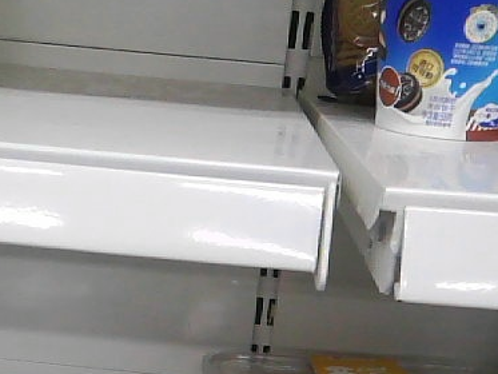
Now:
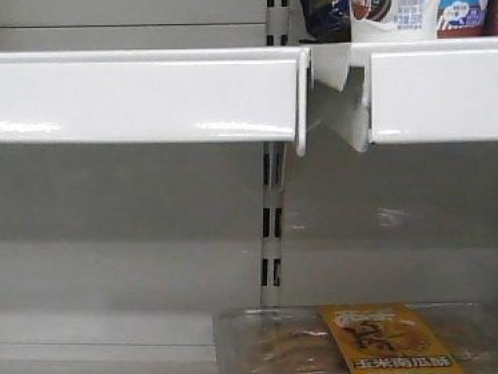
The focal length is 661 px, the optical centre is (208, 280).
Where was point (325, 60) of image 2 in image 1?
[351, 173]
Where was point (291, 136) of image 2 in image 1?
[312, 267]
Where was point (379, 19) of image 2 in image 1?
[408, 110]
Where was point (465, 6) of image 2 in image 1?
[497, 108]
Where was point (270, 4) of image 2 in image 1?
[291, 45]
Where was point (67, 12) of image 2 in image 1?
[81, 33]
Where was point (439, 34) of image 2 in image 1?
[468, 134]
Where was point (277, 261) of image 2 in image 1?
[272, 301]
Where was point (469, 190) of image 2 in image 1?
hidden
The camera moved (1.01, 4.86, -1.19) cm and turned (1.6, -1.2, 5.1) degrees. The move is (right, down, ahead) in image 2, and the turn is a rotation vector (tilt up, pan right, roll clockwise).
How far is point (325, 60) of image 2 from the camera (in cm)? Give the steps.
Match in image 1: (351, 173)
Lens distortion: small
With the camera's turn undone = (351, 173) rotated by (-1.6, 1.2, -5.1) degrees = (356, 179)
Parallax in y = 179 − 60 = 119 px
Pixels from centre = 179 − 280 = -101 px
Depth = (focal length × move down − pixels from centre × move ahead) / parallax = (661 × 4.86 − (-101) × (-1.19)) / 119 = (3212.46 − 120.19) / 119 = 3092.27 / 119 = 26.0 cm
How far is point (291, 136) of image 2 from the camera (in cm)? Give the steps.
Match in image 1: (312, 267)
Lens distortion: small
With the camera's turn undone = (312, 267) rotated by (-1.6, 1.2, -5.1) degrees = (325, 276)
Parallax in y = 276 − 136 = 140 px
Pixels from centre = 276 − 280 = -4 px
Depth = (focal length × move down − pixels from centre × move ahead) / parallax = (661 × 4.86 − (-4) × (-1.19)) / 140 = (3212.46 − 4.76) / 140 = 3207.7 / 140 = 22.9 cm
